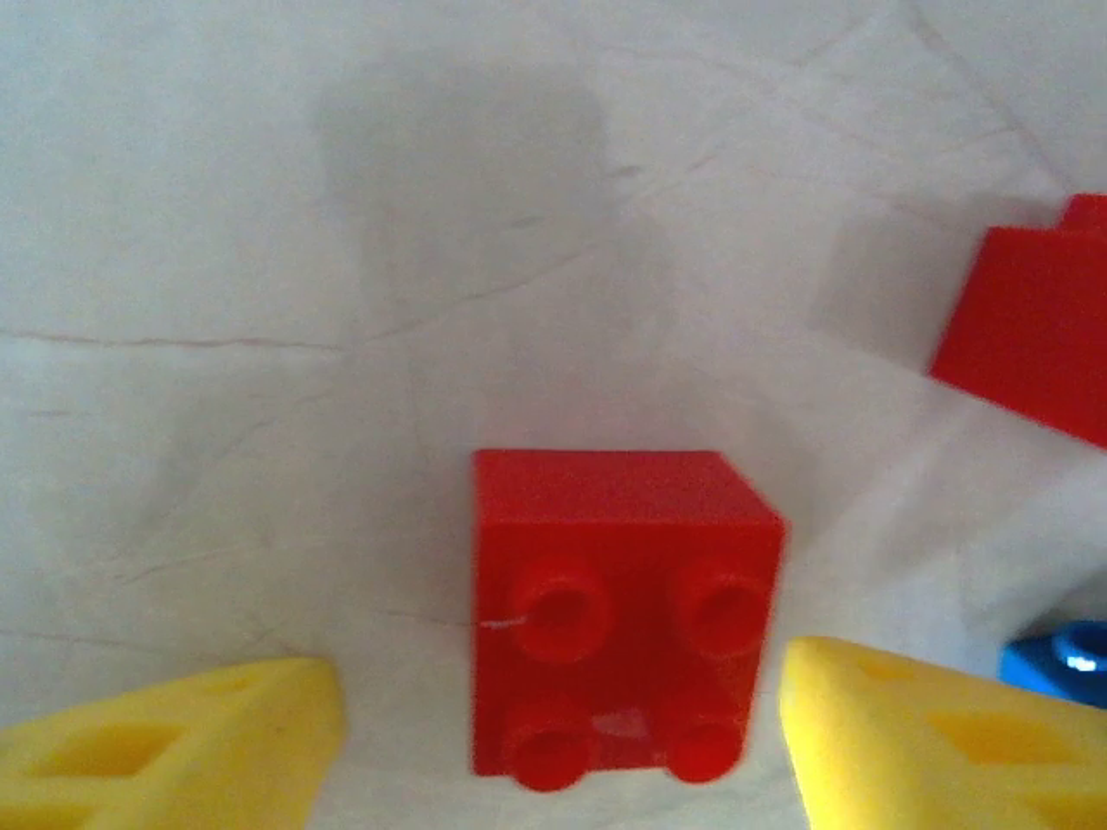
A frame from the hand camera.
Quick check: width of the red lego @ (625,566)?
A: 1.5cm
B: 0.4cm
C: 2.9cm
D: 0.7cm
C: 2.9cm

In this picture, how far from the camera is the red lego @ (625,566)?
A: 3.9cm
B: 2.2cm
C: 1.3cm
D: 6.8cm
D: 6.8cm

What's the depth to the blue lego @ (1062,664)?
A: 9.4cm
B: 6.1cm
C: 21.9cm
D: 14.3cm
A: 9.4cm

